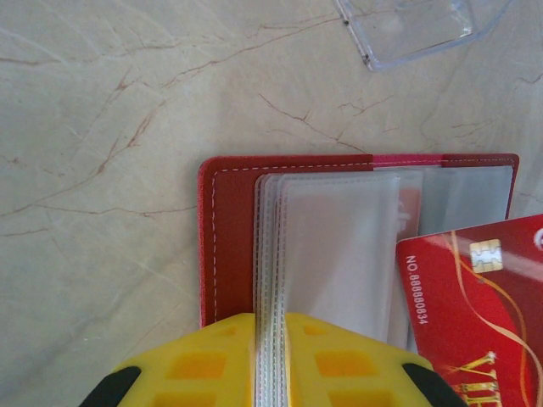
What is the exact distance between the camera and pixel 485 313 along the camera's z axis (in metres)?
0.103

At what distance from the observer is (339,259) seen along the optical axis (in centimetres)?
9.8

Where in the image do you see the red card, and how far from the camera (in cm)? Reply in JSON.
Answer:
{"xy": [475, 314], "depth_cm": 10.5}

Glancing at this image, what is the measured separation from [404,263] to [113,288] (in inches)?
3.45

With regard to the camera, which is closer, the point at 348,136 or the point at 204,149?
the point at 204,149

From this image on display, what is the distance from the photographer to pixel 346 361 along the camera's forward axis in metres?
0.071

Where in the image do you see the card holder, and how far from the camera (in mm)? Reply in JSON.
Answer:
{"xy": [227, 246], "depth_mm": 87}

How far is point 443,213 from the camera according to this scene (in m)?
0.127

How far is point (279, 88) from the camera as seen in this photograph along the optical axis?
0.092 metres

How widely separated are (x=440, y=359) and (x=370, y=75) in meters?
0.098

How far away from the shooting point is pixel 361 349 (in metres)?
0.069

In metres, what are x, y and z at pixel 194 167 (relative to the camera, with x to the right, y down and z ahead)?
(-0.018, -0.009, 0.084)

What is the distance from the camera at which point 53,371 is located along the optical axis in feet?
0.245

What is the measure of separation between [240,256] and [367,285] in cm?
4.4

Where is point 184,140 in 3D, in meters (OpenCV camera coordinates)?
(-0.020, -0.016, 0.081)

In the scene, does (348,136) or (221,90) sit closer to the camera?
(221,90)

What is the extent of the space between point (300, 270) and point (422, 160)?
2.72 inches

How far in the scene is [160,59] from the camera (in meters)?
0.075

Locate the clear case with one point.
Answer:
(416, 25)

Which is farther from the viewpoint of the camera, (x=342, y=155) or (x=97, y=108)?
(x=342, y=155)
